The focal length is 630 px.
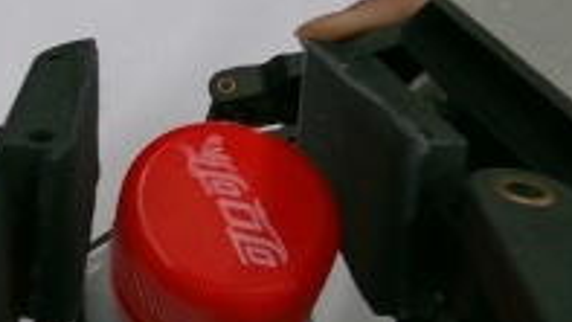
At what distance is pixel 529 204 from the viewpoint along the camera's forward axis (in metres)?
0.078

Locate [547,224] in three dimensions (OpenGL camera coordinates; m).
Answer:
(0.027, -0.006, -0.075)

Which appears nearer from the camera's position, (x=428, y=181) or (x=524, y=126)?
(x=428, y=181)

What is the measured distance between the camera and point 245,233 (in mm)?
87

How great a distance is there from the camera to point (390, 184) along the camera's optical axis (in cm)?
8.8

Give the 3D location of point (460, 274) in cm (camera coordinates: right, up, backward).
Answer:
(2.0, -1.3, -8.1)

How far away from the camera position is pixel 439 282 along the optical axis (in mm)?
86

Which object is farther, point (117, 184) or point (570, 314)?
point (117, 184)

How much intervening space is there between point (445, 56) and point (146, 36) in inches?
11.17

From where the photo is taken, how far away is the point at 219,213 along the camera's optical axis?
3.46 inches

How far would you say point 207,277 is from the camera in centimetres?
8.1

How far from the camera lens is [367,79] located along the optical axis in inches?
3.81

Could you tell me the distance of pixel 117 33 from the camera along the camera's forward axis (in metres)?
0.370

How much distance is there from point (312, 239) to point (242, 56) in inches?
12.50

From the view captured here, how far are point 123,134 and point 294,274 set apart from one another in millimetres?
263

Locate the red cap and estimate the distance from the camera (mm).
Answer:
(225,248), 84 mm

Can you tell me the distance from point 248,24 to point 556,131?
31.5cm

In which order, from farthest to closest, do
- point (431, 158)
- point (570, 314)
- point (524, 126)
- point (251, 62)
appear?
point (251, 62) > point (524, 126) > point (431, 158) > point (570, 314)
